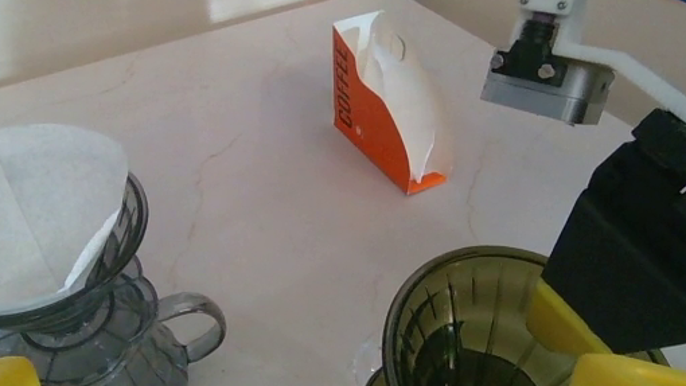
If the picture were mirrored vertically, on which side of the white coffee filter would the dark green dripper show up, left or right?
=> right
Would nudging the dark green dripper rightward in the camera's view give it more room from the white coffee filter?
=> yes
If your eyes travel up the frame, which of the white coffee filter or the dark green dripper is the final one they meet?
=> the white coffee filter
